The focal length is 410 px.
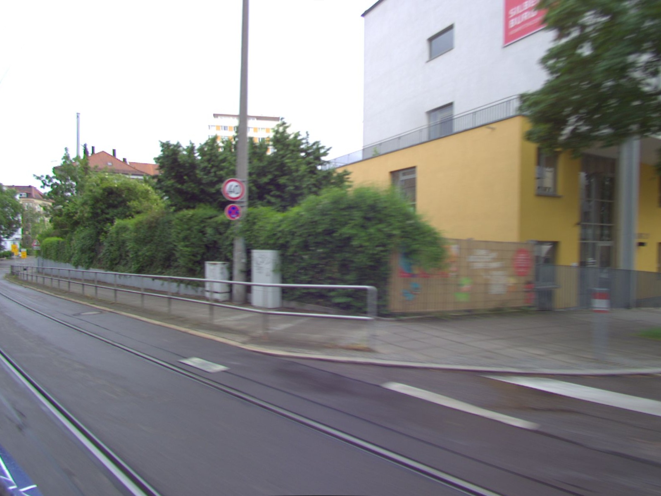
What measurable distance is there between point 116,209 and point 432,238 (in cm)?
1879

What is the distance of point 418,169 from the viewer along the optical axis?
18.2 metres

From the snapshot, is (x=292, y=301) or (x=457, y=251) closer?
(x=457, y=251)

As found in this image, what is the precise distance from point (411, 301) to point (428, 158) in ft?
35.2

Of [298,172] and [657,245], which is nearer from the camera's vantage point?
[298,172]

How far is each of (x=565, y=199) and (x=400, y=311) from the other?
10516 mm

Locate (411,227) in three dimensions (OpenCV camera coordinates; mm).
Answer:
(1634, -391, 8346)

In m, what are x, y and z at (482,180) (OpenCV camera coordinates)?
(5.62, -2.44, 15.38)

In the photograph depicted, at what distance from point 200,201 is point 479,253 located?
9230 millimetres

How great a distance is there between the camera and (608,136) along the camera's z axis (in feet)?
30.5

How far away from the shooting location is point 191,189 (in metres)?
13.6

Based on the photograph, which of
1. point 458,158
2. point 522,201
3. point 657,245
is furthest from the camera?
point 657,245

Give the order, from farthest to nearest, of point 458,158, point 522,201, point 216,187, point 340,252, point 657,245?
point 657,245, point 458,158, point 522,201, point 216,187, point 340,252

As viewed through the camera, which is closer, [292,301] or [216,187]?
[292,301]

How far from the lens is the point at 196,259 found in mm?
13293

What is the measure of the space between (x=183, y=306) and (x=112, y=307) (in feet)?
6.39

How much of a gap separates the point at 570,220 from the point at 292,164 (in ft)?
35.1

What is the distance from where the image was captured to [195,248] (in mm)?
13125

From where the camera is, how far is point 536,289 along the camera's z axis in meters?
10.8

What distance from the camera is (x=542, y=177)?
15010 millimetres

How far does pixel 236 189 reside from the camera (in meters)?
11.2

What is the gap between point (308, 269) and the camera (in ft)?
32.0

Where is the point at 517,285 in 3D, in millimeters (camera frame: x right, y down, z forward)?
(4659, 912, 10404)
